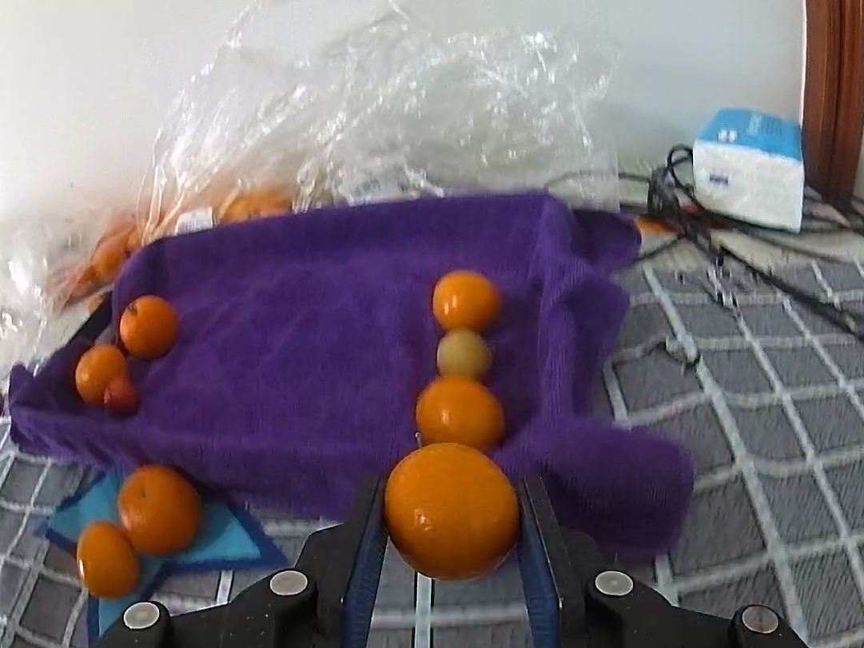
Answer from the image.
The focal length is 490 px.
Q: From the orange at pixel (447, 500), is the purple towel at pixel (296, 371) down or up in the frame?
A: up
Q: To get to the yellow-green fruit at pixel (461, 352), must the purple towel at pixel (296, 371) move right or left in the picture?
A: right
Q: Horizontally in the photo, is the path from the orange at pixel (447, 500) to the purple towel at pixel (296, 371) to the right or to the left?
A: left
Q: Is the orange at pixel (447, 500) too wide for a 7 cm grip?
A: no
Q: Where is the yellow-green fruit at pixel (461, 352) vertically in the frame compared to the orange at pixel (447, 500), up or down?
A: up
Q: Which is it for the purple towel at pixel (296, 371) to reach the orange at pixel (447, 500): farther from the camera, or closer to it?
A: closer
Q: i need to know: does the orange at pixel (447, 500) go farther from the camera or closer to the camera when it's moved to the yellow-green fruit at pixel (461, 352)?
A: farther
